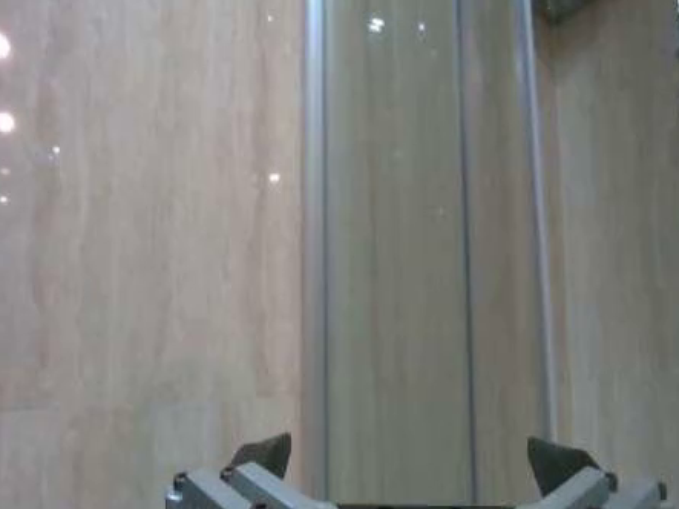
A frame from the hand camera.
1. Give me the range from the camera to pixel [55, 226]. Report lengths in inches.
Roughly 29.6 inches from the viewpoint.
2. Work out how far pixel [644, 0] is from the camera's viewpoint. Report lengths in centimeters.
That's 129.1 centimeters.
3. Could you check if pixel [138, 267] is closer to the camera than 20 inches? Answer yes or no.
no
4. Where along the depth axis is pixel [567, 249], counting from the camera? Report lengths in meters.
Maybe 1.411 meters.
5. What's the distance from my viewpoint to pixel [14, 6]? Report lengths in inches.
Pixel [14, 6] sits about 29.9 inches away.
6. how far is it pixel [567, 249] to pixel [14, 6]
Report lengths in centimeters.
About 132.1 centimeters apart.
